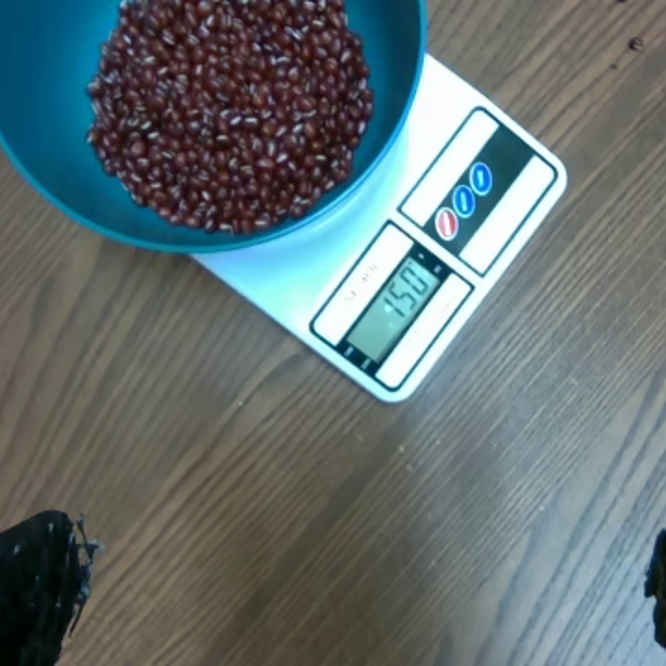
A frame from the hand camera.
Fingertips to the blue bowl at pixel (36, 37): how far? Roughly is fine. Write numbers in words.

twenty-six centimetres

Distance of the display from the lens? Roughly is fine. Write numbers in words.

thirty centimetres

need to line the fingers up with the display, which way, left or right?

right

